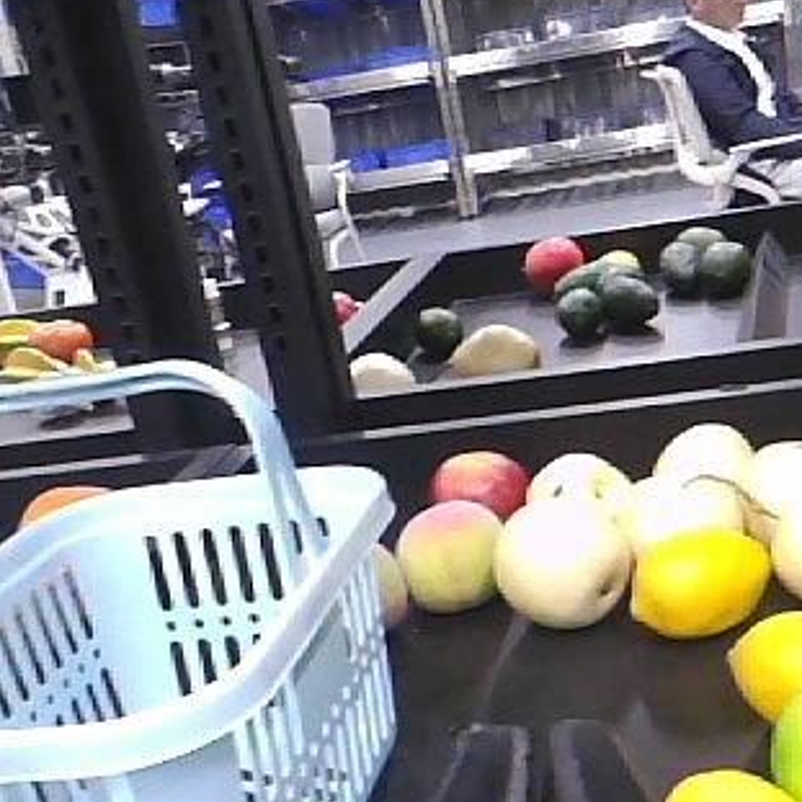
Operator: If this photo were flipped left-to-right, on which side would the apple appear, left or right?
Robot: left
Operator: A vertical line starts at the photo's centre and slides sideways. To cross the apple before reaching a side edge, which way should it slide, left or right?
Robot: right
